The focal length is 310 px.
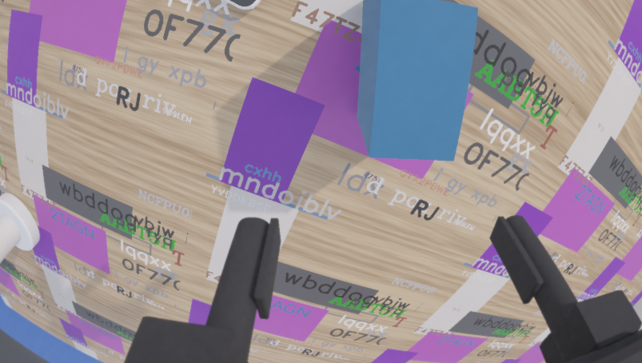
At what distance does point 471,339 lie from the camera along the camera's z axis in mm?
396

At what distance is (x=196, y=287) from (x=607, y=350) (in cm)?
37.2

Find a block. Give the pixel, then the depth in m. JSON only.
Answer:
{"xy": [414, 75], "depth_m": 0.144}

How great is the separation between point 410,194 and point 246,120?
150mm

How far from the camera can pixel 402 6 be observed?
0.13 m

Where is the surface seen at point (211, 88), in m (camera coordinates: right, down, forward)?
(-0.083, -0.071, 0.218)

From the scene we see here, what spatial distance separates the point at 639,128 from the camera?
217mm

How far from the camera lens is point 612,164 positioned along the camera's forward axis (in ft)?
0.79

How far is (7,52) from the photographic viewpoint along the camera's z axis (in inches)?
7.21

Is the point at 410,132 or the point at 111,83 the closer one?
the point at 410,132

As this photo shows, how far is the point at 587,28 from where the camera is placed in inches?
6.96

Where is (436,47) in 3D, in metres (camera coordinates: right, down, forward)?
(0.057, -0.066, 0.136)

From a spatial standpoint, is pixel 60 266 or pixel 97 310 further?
pixel 97 310

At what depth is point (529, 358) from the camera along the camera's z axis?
0.47 m

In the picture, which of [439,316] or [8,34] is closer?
[8,34]

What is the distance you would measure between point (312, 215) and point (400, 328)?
0.22 meters

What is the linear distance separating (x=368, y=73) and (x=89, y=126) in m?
0.25

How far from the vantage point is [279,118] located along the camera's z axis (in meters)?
0.23
